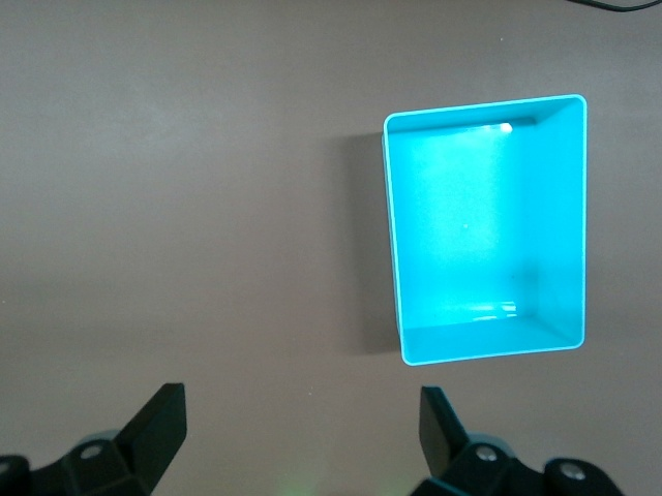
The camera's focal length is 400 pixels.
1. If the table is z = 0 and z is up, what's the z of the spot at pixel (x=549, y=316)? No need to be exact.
It's 3cm up.
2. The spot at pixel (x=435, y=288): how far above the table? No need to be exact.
Its height is 0cm.
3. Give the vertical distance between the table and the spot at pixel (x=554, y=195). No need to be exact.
Its height is 4cm.
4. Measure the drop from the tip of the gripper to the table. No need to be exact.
The drop is 45cm.
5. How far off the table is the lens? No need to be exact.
It's 60cm up.
